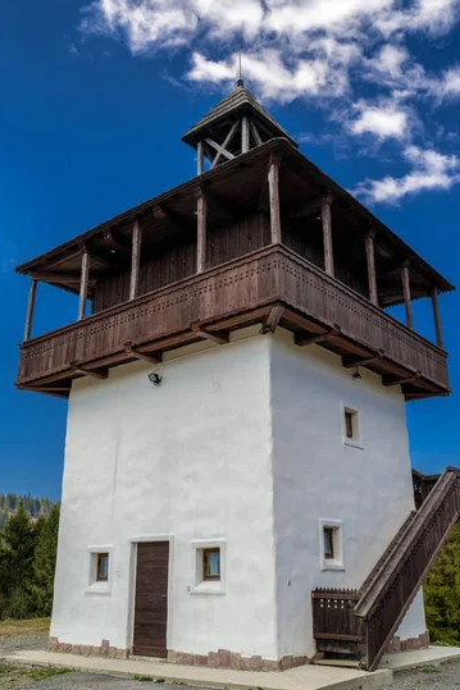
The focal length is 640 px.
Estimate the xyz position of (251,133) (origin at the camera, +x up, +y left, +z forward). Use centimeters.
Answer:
(634, -65, 1912)

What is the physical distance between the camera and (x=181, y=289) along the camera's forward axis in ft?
43.7

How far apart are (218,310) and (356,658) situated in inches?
265

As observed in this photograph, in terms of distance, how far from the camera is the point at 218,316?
487 inches

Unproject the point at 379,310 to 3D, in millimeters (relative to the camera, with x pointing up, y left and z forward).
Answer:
(808, -3488, 14828)

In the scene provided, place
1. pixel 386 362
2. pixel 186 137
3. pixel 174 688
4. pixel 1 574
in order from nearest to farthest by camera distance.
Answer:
pixel 174 688 < pixel 386 362 < pixel 186 137 < pixel 1 574

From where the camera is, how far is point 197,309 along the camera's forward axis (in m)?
12.8

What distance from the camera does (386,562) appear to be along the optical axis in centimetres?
1340

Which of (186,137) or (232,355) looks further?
(186,137)

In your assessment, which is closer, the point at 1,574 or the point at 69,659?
the point at 69,659

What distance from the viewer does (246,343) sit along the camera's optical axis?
12942 millimetres

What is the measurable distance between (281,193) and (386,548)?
28.0ft

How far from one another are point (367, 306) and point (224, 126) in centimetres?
843

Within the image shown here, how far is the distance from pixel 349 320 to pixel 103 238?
21.8ft

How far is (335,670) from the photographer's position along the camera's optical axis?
1071 centimetres

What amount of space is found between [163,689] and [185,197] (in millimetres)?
9741

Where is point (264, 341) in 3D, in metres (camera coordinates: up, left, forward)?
(0.08, -0.68, 12.60)

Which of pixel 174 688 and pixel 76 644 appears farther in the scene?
pixel 76 644

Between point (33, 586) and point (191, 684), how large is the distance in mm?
48244

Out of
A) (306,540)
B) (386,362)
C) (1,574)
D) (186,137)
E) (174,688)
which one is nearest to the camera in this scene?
(174,688)

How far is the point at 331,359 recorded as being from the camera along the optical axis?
14453mm

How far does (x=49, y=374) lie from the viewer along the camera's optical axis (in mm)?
15925

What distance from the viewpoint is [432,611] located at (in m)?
36.8
